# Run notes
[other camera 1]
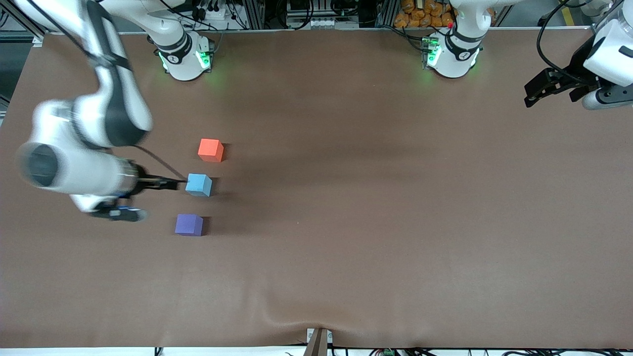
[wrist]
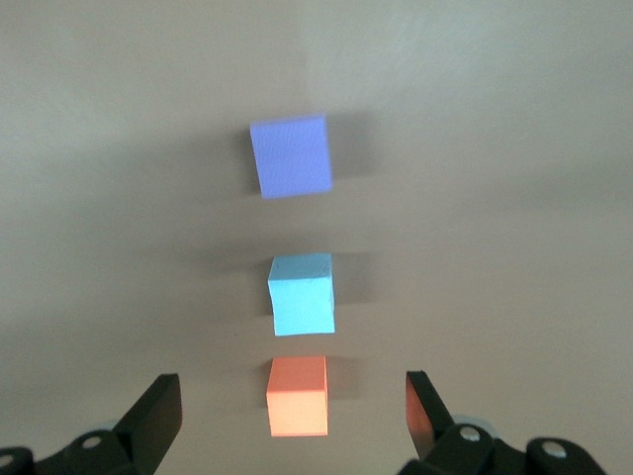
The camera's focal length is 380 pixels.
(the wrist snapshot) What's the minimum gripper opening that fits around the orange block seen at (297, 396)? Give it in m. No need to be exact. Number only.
0.06
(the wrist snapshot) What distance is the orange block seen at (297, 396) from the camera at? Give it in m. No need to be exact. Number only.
0.40
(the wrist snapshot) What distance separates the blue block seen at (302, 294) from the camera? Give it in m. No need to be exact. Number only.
0.35
